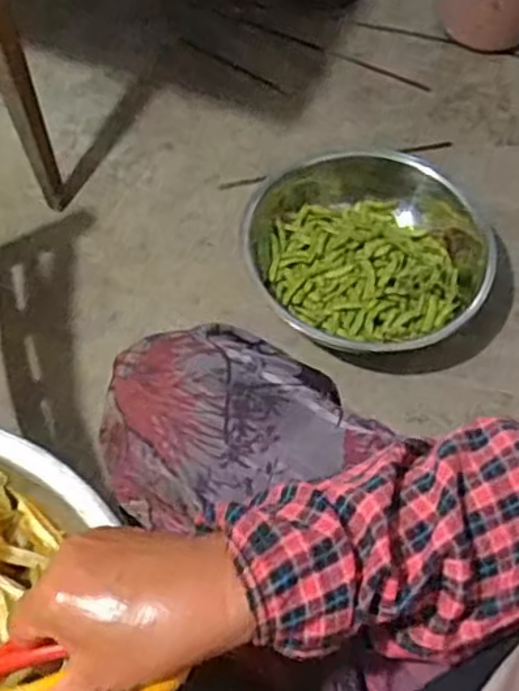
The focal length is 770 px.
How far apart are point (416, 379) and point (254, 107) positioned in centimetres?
54.8

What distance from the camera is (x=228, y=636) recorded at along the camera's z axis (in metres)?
0.36

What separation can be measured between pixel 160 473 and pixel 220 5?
1126 mm

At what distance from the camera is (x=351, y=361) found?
3.455 ft

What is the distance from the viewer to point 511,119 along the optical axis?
1313 millimetres

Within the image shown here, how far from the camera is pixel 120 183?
3.930 ft

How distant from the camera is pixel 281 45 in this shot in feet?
4.43

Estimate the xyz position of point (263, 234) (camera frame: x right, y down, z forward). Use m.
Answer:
(0.006, -0.162, 1.121)

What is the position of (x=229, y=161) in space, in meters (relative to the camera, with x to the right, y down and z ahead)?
(-0.048, -0.293, 1.219)

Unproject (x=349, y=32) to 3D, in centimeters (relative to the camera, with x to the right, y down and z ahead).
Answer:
(16.5, -57.5, 139.6)

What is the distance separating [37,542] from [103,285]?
633 mm

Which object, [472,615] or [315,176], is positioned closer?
[472,615]

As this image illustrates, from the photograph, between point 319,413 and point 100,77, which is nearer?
point 319,413

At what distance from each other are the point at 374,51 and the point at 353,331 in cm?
65.2

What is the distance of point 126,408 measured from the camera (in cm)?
46.9

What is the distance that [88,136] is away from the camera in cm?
122.8

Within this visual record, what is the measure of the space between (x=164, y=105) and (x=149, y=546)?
3.204 ft

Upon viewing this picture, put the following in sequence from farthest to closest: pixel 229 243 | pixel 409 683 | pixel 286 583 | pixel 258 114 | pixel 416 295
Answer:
pixel 258 114, pixel 229 243, pixel 416 295, pixel 409 683, pixel 286 583

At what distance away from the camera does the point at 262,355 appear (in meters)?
0.49

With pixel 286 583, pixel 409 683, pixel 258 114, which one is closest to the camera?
pixel 286 583

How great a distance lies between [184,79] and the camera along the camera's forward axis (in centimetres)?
136.5

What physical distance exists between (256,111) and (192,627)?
1.06m

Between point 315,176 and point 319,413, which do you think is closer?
point 319,413
